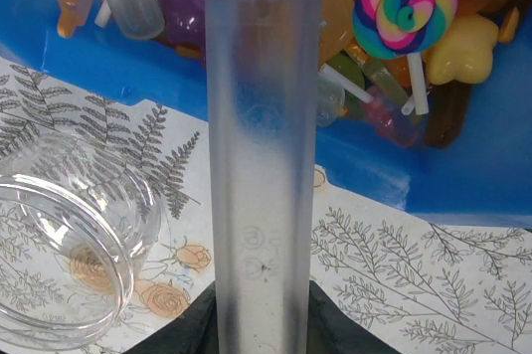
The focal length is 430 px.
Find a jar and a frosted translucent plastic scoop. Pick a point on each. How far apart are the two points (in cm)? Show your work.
Jar: pixel (37, 237), depth ≈ 24.2 cm
Frosted translucent plastic scoop: pixel (263, 27), depth ≈ 8.6 cm
Difference in the image plane ≈ 13.5 cm
Depth difference = 24.2 - 8.6 = 15.6 cm
Distance = √(difference in the image plane² + depth difference²) = √(13.5² + 15.6²) = 20.6 cm
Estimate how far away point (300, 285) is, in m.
0.112
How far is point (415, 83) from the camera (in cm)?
12.5
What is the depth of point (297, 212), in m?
0.104
